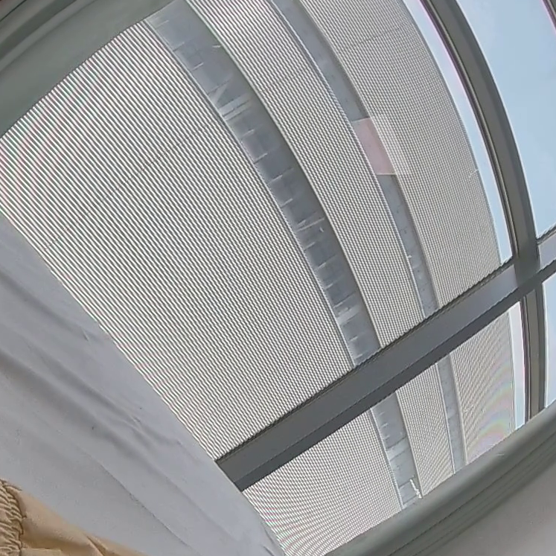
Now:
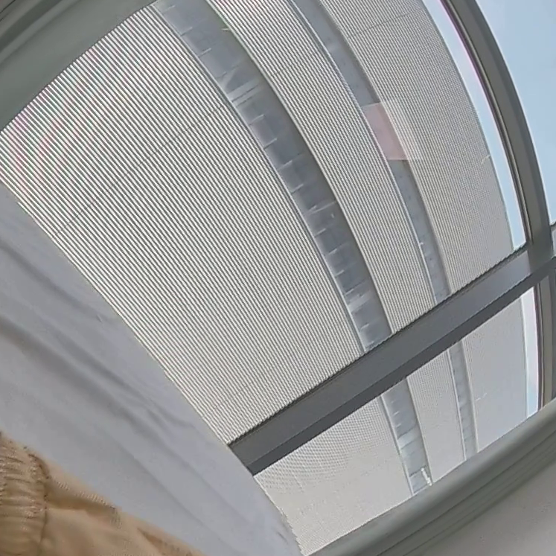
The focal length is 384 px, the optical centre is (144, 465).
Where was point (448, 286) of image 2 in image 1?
[436, 299]
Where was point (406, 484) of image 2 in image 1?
[395, 495]
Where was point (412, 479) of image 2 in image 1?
[401, 491]
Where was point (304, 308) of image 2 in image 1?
[294, 323]
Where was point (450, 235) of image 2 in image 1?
[439, 249]
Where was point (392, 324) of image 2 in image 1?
[381, 338]
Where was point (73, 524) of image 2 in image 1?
out of view
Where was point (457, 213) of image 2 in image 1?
[446, 228]
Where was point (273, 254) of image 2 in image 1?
[262, 270]
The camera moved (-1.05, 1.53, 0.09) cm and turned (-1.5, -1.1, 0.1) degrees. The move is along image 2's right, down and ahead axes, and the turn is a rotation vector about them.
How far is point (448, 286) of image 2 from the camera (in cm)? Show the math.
In image 1: (436, 299)
Lens distortion: too large to triangulate
Depth ≈ 118.3 cm
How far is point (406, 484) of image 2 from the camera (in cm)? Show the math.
In image 1: (395, 495)
Lens distortion: too large to triangulate
Depth ≈ 161.7 cm
